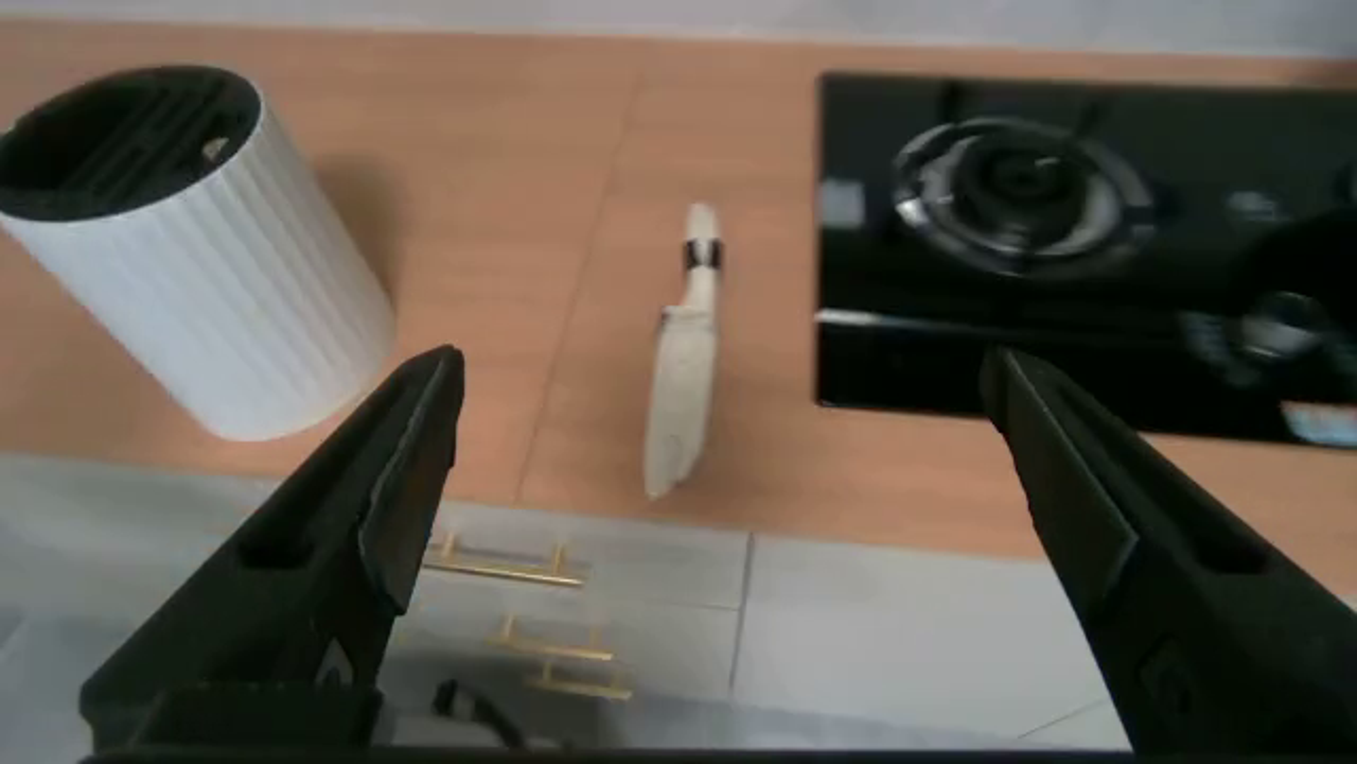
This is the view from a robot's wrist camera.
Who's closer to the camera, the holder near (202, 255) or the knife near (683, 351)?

The holder

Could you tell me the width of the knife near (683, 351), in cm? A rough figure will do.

4cm

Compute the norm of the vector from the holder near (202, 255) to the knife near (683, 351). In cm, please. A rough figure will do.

29cm

